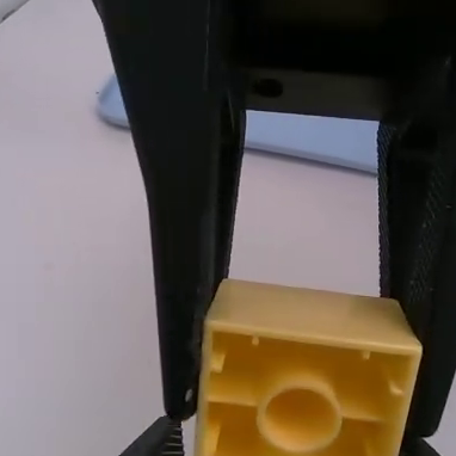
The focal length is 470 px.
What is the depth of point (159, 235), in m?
0.067
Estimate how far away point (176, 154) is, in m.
0.064
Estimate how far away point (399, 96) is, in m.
0.109
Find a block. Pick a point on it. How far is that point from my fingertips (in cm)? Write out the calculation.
Where the fingertips would meet: pixel (276, 437), depth ≈ 9.5 cm
Block: pixel (309, 370), depth ≈ 7.2 cm
Forward = object depth − fingertip depth = 7.2 − 9.5 = -2.3 cm
Right of the fingertips ≈ 0.5 cm
Down from the fingertips ≈ -1.9 cm
Distance = √(forward² + right² + down²) = √((-2.3)² + 0.5² + (-1.9)²) = 3.0 cm
